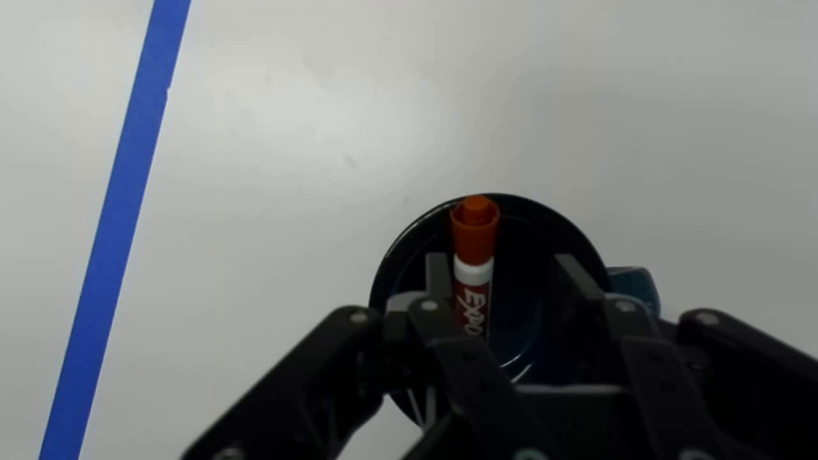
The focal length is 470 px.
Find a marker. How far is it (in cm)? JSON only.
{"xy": [473, 276], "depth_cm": 19.5}
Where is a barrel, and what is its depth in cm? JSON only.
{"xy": [471, 307], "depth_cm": 20.9}
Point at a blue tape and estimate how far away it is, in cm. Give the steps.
Position in the image: (132, 160)
Endpoints: (97, 225), (133, 234)
Span in pixels = √((133 − 97)² + (234 − 225)²) = 37 px
Physical span ≈ 2.3 cm
Depth = focal length × physical span / span in pixels = 470 × 2.3 / 37 = 29.2 cm
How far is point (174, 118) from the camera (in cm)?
29.5
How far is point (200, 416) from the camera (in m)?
0.279
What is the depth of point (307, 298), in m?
0.283
